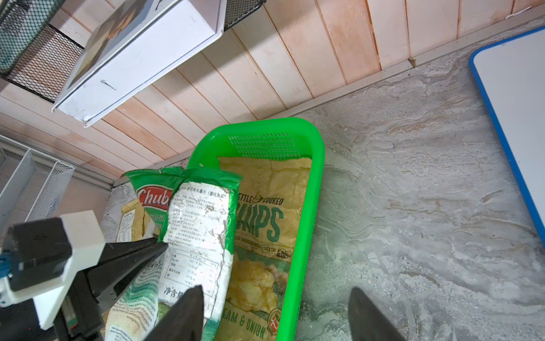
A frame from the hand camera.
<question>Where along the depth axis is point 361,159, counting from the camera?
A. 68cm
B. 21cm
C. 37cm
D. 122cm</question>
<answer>C. 37cm</answer>
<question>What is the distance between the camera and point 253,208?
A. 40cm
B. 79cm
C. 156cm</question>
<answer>A. 40cm</answer>
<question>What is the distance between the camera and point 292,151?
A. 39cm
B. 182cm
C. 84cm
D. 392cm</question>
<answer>A. 39cm</answer>
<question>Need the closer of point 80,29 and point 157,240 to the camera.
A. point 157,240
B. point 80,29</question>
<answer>A. point 157,240</answer>
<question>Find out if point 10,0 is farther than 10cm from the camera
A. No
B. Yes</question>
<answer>B. Yes</answer>
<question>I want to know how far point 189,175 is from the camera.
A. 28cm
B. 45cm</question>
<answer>A. 28cm</answer>
